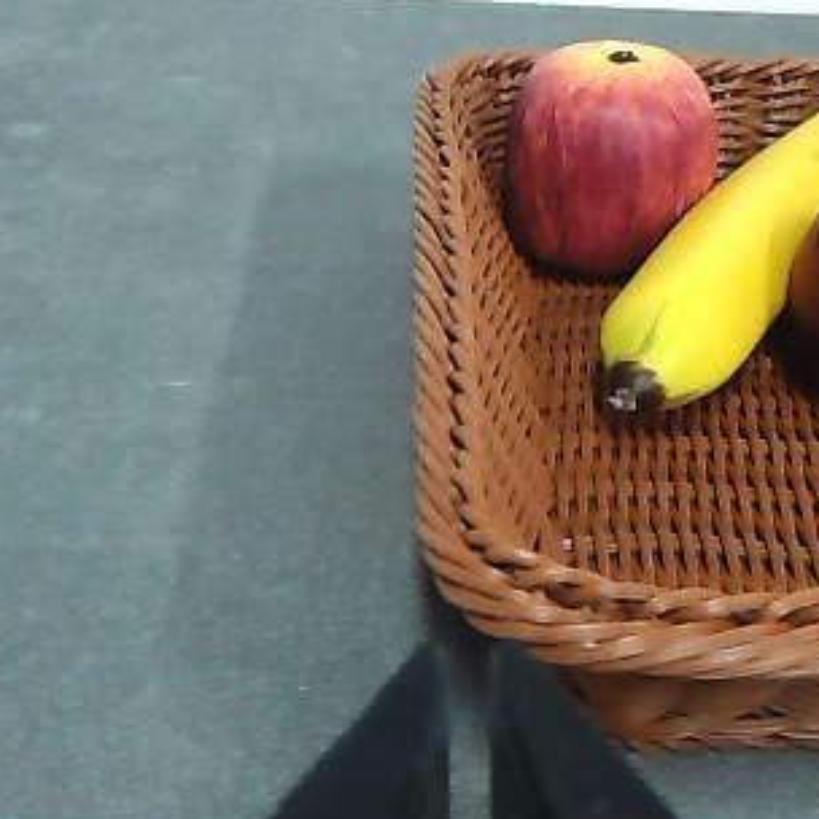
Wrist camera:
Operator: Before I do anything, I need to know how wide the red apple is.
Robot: 6.7cm
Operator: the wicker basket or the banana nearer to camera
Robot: The wicker basket
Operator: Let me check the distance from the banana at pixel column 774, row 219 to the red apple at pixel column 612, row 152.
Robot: 5.2cm
